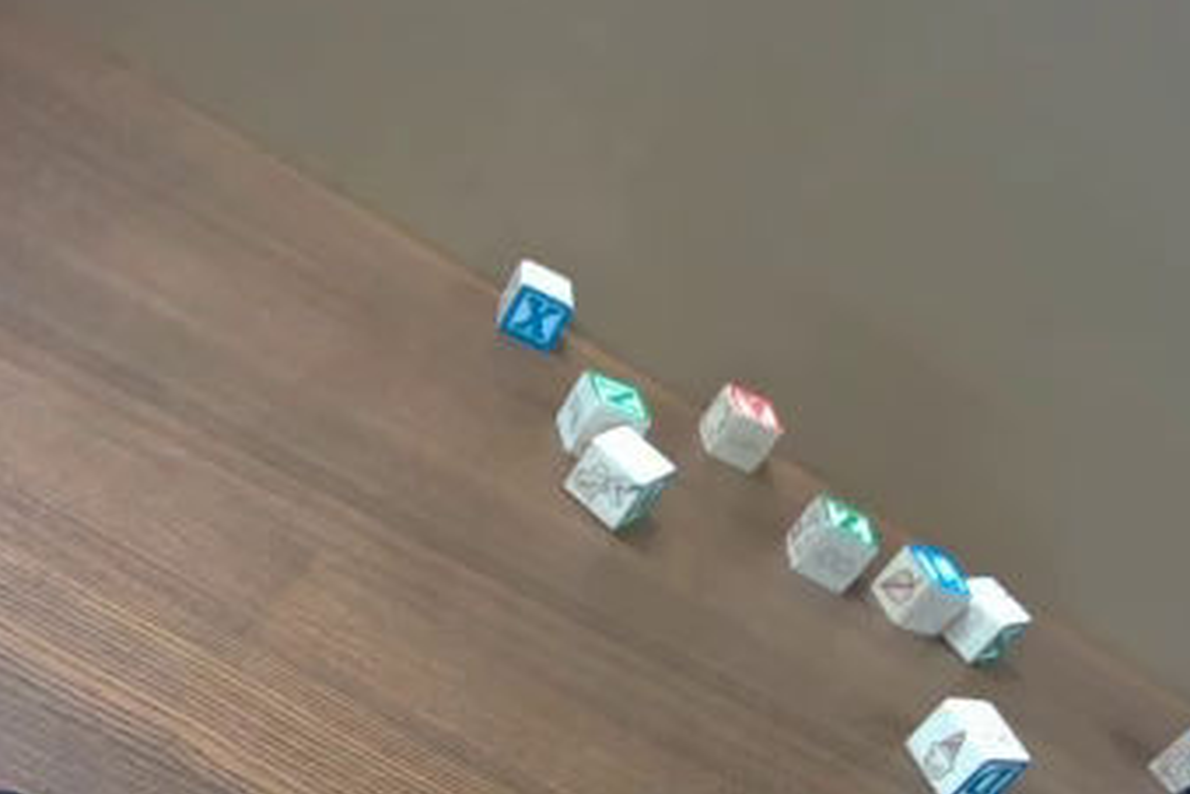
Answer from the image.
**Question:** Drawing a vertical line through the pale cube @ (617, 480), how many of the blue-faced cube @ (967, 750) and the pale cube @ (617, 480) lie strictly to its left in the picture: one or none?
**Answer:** None.

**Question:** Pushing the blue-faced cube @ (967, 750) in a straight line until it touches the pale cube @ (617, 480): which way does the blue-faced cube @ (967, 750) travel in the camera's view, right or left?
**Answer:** Left.

